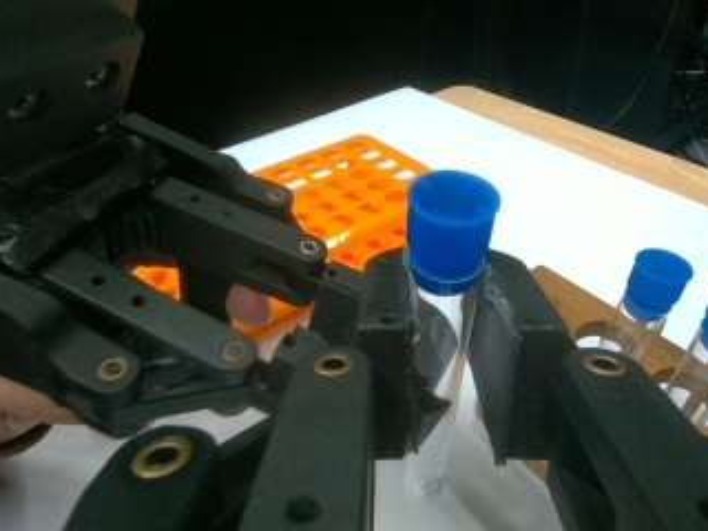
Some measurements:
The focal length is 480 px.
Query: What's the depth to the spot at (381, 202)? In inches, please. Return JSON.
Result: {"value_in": 12.9}
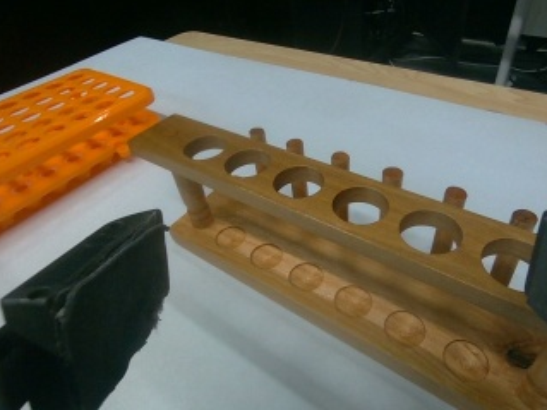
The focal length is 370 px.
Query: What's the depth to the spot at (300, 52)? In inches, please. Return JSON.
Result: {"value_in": 21.7}
